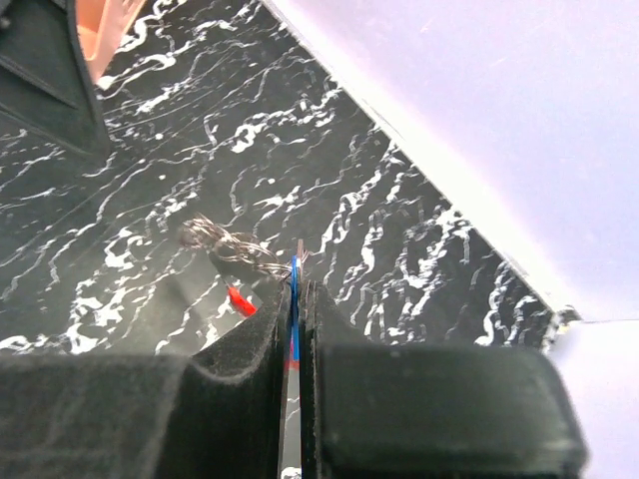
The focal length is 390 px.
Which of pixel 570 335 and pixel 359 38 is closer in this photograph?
pixel 359 38

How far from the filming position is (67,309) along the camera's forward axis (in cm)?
36.3

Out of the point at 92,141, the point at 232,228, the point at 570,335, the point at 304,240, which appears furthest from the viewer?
the point at 570,335

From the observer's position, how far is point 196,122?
46.3 cm

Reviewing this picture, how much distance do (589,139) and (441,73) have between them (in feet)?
0.639

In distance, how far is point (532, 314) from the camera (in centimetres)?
62.7

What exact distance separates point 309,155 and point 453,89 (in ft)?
0.687

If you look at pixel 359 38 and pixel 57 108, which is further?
pixel 359 38

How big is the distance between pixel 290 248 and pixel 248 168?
11.1 centimetres

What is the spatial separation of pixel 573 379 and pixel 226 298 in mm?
544

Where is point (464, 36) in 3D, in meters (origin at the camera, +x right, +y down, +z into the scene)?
(0.171, -0.245, 0.462)

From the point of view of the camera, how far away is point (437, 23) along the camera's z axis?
1.536 feet

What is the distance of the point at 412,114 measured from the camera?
0.575m

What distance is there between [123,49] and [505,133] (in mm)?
483

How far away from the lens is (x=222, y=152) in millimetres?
467

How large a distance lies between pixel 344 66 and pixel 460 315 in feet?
1.307

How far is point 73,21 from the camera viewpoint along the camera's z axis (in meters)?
0.192

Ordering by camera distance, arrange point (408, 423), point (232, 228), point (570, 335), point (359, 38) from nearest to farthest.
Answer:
point (408, 423)
point (232, 228)
point (359, 38)
point (570, 335)

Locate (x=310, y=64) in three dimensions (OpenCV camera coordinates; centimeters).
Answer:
(-1.5, -25.5, 55.7)

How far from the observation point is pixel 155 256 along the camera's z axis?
1.338 feet

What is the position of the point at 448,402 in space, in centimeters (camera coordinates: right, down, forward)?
(1.1, 1.3, 3.3)

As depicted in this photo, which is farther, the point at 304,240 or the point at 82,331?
the point at 304,240

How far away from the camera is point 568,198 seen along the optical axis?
52.9 centimetres
